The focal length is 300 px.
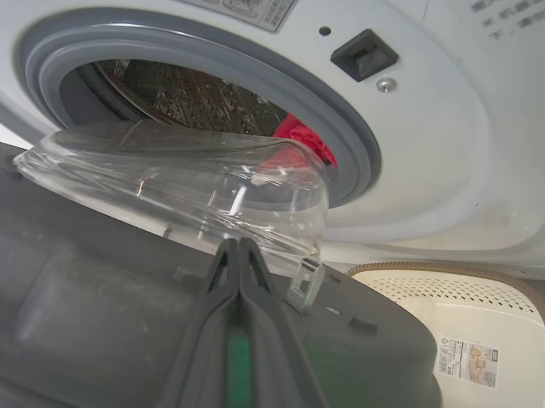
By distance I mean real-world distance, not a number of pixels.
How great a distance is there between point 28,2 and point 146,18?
0.292 feet

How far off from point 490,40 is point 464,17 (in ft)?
0.059

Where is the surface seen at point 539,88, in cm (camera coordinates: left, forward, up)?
(-12.7, 15.8, 5.5)

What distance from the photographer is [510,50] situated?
143 mm

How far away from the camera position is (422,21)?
138 millimetres

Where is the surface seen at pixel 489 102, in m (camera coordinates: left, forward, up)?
(-0.113, 0.173, 0.053)

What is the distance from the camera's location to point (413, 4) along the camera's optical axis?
0.433 ft

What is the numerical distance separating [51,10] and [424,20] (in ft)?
0.691

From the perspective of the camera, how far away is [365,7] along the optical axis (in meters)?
0.138

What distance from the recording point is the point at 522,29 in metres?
0.133

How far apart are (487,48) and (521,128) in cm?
6.6

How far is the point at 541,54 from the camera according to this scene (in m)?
0.141

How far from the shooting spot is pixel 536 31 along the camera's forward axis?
5.20 inches

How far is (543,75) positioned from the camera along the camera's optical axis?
0.495 feet
